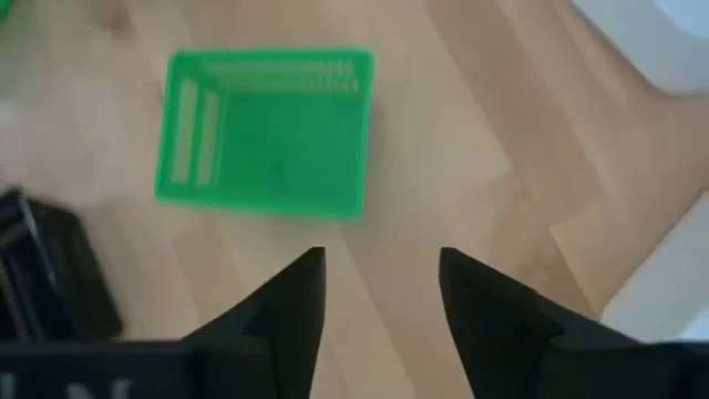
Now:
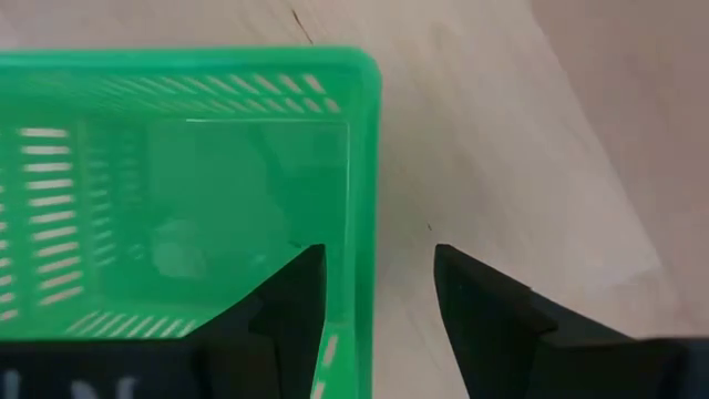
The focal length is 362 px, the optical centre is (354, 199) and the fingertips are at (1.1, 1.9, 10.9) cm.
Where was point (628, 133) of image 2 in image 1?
[493, 103]
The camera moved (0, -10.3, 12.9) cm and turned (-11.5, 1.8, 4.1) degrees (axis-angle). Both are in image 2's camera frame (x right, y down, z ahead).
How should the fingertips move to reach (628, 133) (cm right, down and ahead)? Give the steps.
Same point in image 1: (493, 103)
Lens distortion: small
With the camera's turn undone = (493, 103) rotated by (11.5, -1.8, -4.1) degrees = (480, 11)
Parallax in x = 480 - 628 = -148 px
Pixels from centre = 480 - 354 = 126 px
Depth = (focal length * move right - pixels from centre * move ahead) / parallax = (362 * 0 - 126 * 12.9) / (-148) = (0 - 1625.4) / (-148) = -1625.4 / (-148) = 11.0 cm
Right of the camera ~ 8.5 cm
Down from the camera ~ -2.0 cm
Offset = (right, down, depth) - fingertips = (8.5, -2.0, 11.0) - (1.1, 1.9, 10.9) = (7.4, -3.9, 0.1) cm
Is that point where the fingertips would close? no
